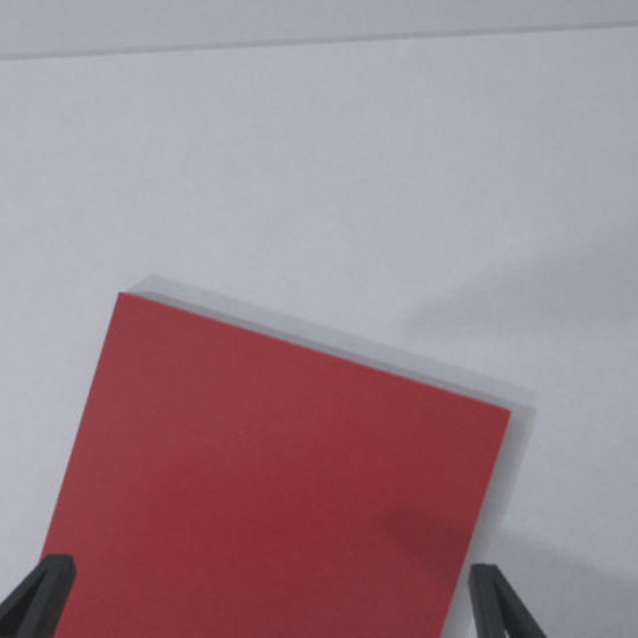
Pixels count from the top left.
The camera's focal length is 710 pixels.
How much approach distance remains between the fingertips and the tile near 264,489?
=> 1.6 inches.
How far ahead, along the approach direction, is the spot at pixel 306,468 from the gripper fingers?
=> 1.7 inches.
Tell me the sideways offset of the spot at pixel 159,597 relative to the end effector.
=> Left 1.3 inches.
